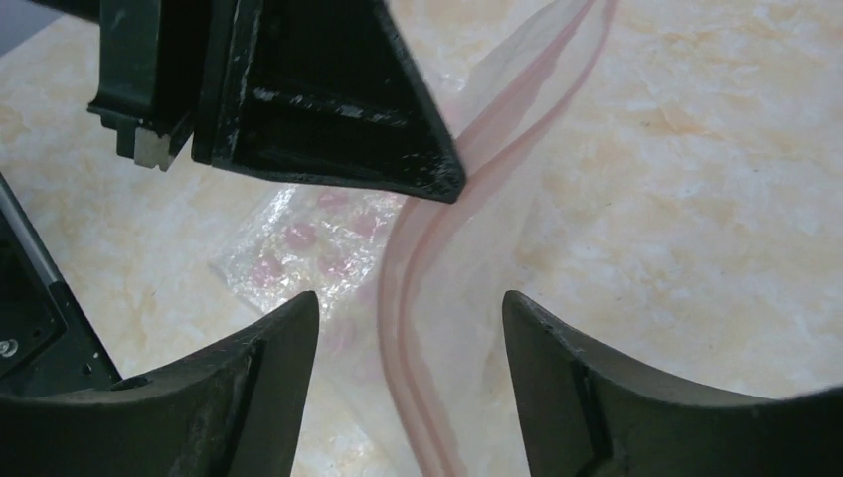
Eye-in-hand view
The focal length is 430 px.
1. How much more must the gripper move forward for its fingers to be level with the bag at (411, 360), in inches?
~2.1 in
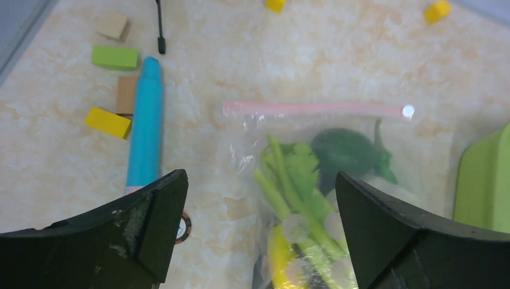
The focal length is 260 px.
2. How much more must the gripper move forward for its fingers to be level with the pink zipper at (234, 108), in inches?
~7.3 in
